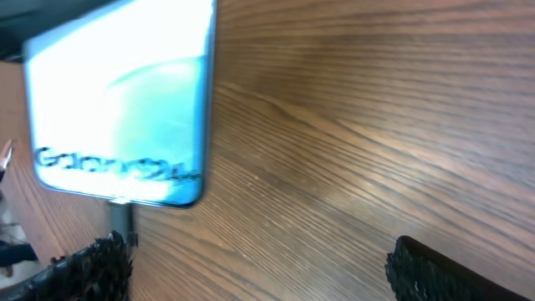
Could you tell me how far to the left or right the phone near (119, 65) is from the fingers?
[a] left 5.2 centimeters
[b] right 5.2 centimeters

[a]

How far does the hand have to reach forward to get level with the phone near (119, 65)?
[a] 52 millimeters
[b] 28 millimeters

[b]

